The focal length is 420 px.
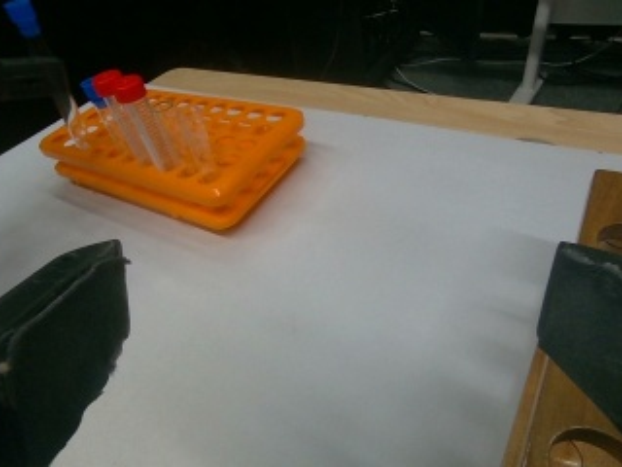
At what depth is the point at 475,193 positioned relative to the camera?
32.2 centimetres

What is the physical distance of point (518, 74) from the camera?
172.0 cm

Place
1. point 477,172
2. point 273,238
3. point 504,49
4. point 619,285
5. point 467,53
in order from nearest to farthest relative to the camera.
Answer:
point 619,285
point 273,238
point 477,172
point 467,53
point 504,49

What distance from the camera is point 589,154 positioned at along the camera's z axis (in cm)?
33.6

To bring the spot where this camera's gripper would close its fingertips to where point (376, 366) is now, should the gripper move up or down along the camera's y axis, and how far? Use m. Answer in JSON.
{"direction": "down", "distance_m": 0.066}

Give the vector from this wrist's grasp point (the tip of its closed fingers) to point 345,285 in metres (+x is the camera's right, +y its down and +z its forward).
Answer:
(0.019, 0.027, 0.164)

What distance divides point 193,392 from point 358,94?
1.293 feet

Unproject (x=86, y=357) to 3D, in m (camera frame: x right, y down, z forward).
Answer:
(-0.038, 0.021, 0.069)

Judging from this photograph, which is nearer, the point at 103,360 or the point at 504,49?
the point at 103,360

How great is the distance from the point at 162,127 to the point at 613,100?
168.4 cm

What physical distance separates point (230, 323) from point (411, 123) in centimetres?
25.9

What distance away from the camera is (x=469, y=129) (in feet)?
1.38

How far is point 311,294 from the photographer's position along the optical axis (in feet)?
0.90

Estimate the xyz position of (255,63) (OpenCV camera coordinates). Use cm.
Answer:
(-21.9, -66.9, 164.8)

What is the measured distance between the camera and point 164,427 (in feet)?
0.73

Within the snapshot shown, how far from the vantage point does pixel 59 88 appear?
0.30 m

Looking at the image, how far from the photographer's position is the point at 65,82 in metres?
0.30

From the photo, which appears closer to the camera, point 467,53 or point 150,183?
point 150,183

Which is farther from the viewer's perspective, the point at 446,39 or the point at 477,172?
the point at 446,39

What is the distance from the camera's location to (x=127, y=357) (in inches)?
10.19

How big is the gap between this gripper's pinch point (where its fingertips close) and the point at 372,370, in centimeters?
14.0

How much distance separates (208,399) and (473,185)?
0.793 feet

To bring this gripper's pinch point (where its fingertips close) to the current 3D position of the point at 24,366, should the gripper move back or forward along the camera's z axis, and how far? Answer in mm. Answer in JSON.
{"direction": "back", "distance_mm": 58}

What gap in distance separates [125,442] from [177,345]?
2.38 inches

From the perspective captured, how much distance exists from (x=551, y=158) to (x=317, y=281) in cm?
21.2

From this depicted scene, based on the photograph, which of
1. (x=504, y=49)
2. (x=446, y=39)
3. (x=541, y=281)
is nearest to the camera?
(x=541, y=281)

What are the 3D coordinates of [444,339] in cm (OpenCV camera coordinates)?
(7.4, 5.9, 23.9)
